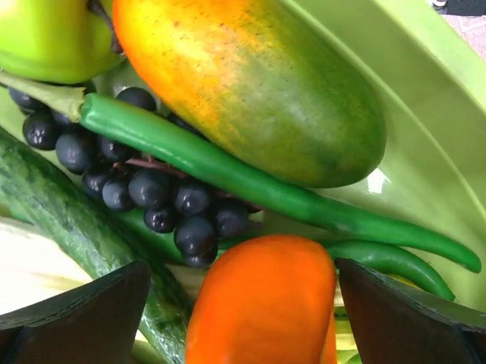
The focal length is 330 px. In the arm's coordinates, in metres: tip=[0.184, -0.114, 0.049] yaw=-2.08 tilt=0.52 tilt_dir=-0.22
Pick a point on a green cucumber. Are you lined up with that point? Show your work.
Green cucumber: at (17, 174)
Going straight down, the gripper lands at: (240, 267)
Gap right in the image ≈ -0.100 m
Gap up in the image ≈ 0.040 m
Image right, in the arm's axes = (cos(yaw), sin(yaw)) = (cos(-2.08), sin(-2.08)) = (-0.487, -0.873)
Image up, in the arm's axes = (-sin(yaw), cos(yaw)) = (0.873, -0.487)
Move = gap right × image right + gap up × image up = -0.100 × (-0.487, -0.873) + 0.040 × (0.873, -0.487) = (0.084, 0.068) m
New position = tip + move = (0.184, -0.114) + (0.084, 0.068) = (0.268, -0.046) m
Distance to move = √(0.084² + 0.068²) = 0.108 m
Lined up (within 0.02 m)? 0.108 ≥ 0.02, so no
